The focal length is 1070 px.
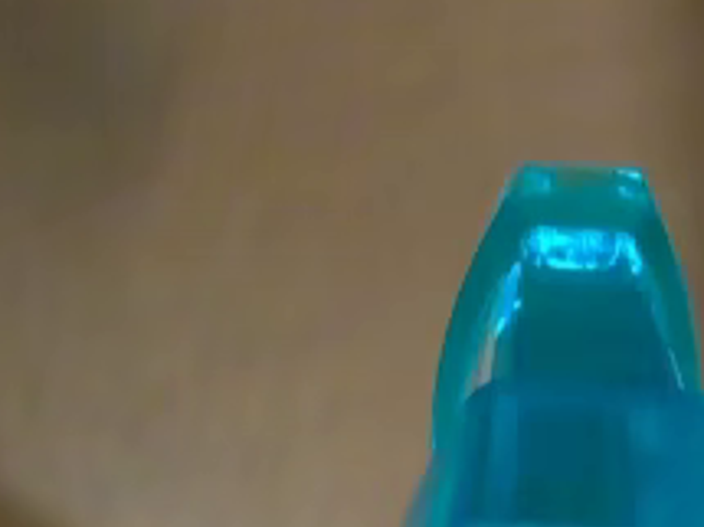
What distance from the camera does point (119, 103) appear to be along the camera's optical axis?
28.2 centimetres

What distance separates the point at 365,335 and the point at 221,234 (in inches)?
1.74

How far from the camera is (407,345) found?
0.28 meters

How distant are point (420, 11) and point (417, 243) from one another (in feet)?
0.19

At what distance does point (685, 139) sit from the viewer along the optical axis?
266mm

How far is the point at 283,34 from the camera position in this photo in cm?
27.4

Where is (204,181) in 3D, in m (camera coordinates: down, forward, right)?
(-0.020, 0.282, -0.035)

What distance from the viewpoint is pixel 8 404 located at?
0.30m

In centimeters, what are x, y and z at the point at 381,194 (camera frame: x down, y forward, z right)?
(-1.7, 27.8, 0.9)

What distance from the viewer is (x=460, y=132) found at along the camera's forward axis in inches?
10.75

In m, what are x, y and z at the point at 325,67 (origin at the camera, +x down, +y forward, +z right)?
(-0.048, 0.274, -0.005)

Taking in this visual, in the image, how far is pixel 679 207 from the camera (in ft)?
0.88

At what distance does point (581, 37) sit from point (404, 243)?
0.07m

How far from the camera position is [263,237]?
11.13 inches

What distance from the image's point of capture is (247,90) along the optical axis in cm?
27.7

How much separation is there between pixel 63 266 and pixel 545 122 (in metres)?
0.13
